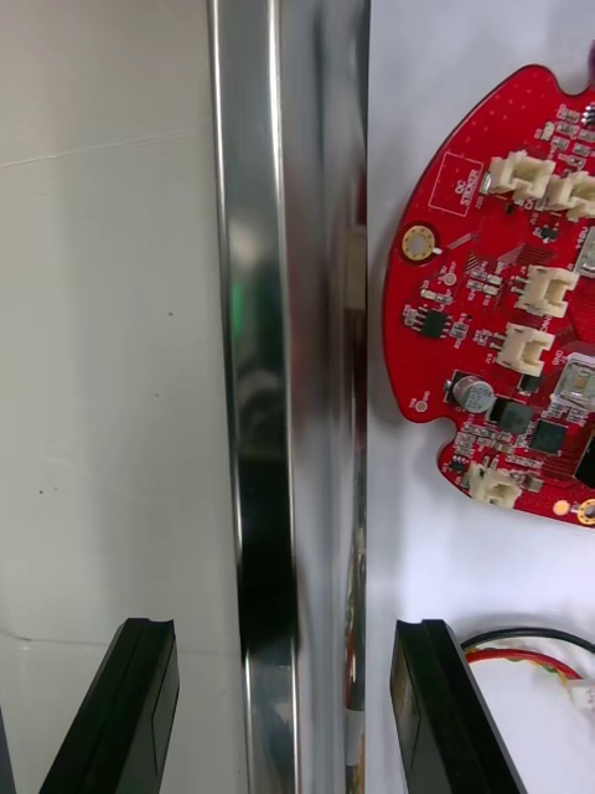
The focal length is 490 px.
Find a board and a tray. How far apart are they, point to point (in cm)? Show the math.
Board: pixel (510, 323), depth ≈ 9.2 cm
Tray: pixel (265, 310), depth ≈ 7.9 cm
Offset across the image ≈ 4.6 cm
Depth offset = 9.2 - 7.9 = 1.3 cm
Straight-line distance = √(offset across the image² + depth offset²) = √(4.6² + 1.3²) = 4.8 cm
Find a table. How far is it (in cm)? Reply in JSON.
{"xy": [112, 310], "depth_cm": 11.6}
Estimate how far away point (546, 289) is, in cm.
8.6
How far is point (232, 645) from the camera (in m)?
0.133
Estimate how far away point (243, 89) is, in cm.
7.3
